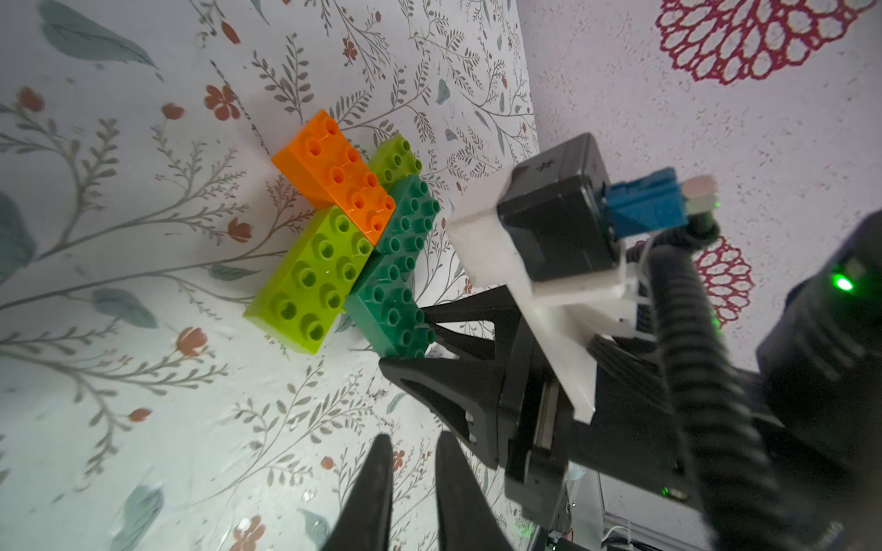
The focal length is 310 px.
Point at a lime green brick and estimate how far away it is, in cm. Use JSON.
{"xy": [295, 306], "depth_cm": 13.8}
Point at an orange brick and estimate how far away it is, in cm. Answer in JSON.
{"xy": [323, 165], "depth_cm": 15.7}
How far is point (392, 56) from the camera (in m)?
0.257
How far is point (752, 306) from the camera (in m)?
0.465
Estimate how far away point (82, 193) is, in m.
0.116
